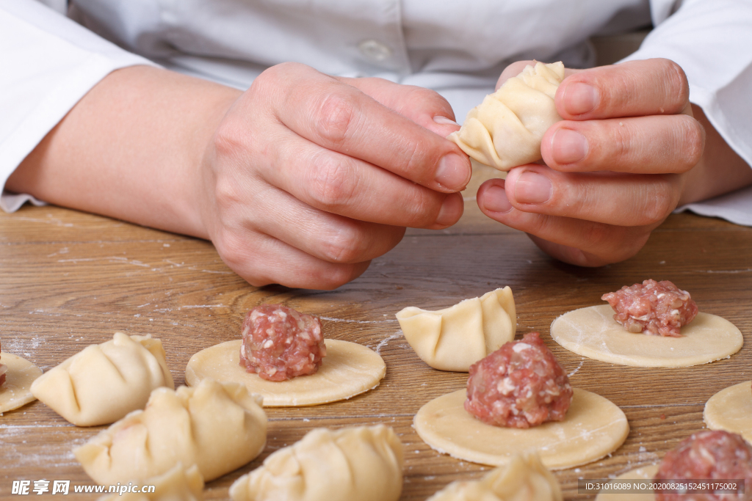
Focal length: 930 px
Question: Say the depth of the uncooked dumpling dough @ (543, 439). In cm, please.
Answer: 35.4cm from the camera.

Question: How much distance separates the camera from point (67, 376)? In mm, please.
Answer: Its depth is about 371mm.

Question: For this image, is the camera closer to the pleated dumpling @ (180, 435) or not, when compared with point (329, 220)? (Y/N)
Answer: Y

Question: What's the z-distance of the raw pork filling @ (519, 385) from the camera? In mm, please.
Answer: 357mm or so.

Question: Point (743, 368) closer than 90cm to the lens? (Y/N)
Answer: Y

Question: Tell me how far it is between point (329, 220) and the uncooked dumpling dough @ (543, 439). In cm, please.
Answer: The distance is about 15.6cm.

